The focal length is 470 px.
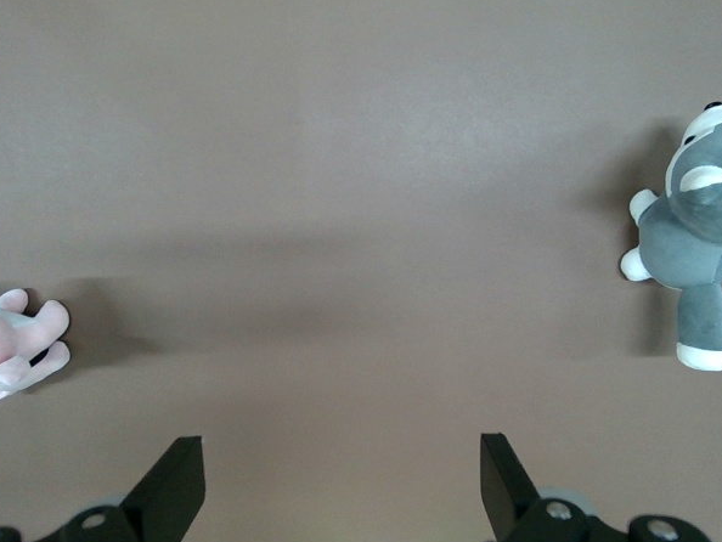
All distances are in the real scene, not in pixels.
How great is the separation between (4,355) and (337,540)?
48.4 centimetres

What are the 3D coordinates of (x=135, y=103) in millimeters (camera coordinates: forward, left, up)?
(564, 269, 199)

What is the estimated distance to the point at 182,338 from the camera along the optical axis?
2.031 feet

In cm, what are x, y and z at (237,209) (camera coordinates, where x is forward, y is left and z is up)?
(58.4, 15.2, 7.6)

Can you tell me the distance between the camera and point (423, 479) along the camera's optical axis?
0.647 metres

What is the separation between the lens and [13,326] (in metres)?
0.545

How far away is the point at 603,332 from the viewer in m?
0.598

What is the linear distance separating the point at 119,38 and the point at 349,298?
1.343ft

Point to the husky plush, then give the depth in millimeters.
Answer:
(699, 238), 473 millimeters

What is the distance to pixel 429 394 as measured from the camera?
62.3cm

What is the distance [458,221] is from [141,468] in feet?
1.799

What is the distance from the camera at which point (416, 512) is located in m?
0.658

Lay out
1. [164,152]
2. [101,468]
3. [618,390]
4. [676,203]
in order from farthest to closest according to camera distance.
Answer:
[101,468], [618,390], [164,152], [676,203]

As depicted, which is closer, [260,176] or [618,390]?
[260,176]

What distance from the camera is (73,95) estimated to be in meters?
0.565

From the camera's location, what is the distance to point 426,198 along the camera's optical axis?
57.4 centimetres

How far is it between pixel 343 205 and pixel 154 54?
0.282 meters

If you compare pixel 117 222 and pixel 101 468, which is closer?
pixel 117 222
